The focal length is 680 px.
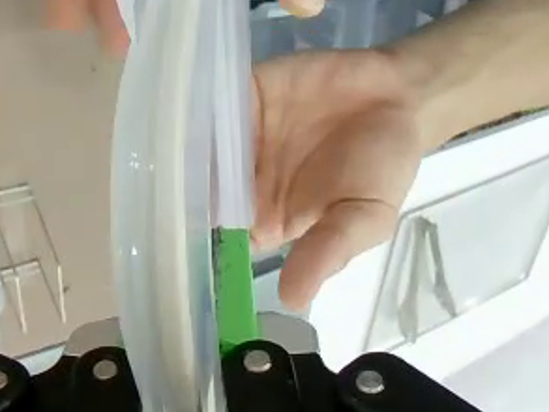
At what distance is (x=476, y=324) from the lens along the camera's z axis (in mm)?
1227

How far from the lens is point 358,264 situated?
0.903m

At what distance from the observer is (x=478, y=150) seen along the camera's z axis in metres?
0.916

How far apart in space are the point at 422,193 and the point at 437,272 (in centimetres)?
17.1

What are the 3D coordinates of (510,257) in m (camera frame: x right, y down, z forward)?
(0.411, 0.095, 1.142)

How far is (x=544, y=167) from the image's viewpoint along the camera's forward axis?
104.4cm

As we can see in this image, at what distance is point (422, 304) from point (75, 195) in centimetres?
64.8

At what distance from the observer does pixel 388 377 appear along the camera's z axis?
0.344 feet

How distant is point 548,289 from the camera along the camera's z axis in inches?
52.77

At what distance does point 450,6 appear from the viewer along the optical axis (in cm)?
180.0

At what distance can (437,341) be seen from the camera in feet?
3.851

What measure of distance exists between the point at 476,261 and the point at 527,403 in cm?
114.8

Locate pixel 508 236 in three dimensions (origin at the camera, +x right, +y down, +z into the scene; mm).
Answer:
(391, 57, 1094)

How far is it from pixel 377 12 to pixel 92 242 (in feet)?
4.078

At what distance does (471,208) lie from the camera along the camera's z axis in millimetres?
981

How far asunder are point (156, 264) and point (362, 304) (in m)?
0.889

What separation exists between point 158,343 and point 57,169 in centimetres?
47.4

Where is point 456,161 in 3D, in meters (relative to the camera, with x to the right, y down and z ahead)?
(0.247, -0.056, 0.902)
